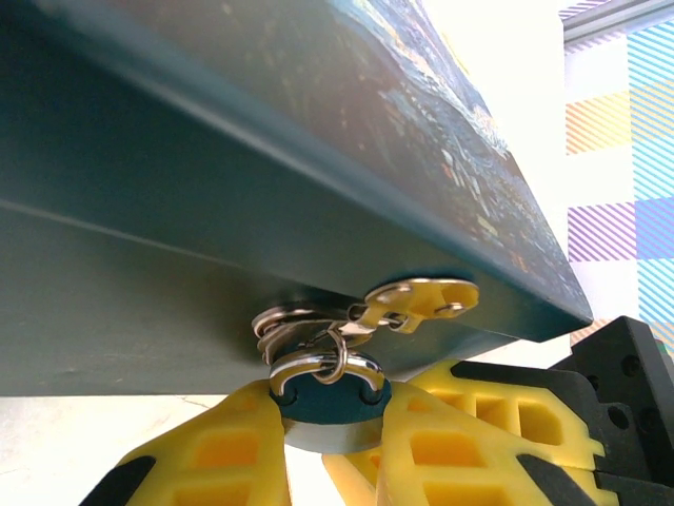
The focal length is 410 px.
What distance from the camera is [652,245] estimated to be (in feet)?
1.94

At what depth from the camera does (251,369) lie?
0.12 meters

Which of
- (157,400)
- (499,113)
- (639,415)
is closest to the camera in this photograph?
(639,415)

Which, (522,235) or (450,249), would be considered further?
(522,235)

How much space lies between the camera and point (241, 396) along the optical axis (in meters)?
0.08

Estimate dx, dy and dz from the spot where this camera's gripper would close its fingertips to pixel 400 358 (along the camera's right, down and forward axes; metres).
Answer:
(0.019, -0.005, 0.025)

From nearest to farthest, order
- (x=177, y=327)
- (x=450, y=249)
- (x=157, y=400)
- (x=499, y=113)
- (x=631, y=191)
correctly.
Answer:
(x=450, y=249), (x=177, y=327), (x=157, y=400), (x=499, y=113), (x=631, y=191)

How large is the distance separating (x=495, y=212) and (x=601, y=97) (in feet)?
2.43

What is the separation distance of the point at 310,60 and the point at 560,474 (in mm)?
67

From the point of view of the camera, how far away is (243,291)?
74mm

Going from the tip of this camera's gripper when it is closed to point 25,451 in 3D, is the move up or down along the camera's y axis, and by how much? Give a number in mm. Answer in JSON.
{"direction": "down", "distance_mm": 19}

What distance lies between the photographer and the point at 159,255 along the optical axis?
0.200ft

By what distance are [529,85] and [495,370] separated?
1.578 ft

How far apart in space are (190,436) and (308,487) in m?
0.14

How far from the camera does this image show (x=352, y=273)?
0.200ft

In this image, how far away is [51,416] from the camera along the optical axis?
11.7 cm

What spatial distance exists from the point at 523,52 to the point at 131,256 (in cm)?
54.6

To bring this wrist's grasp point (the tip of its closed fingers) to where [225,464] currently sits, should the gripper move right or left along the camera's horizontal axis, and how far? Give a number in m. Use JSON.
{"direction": "left", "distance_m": 0.019}

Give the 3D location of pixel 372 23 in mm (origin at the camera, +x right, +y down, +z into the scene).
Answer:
(8, -45, 80)

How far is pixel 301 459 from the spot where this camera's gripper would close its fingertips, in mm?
113

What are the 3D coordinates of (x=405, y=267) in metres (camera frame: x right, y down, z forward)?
(0.011, 0.002, 0.062)

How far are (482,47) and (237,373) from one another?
386 millimetres

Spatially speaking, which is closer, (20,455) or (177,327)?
(177,327)

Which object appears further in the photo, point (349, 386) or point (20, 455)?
point (20, 455)

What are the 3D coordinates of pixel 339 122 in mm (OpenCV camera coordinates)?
(1, -16, 51)

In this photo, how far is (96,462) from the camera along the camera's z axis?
12.5 cm

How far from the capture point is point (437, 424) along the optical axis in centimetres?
7.3
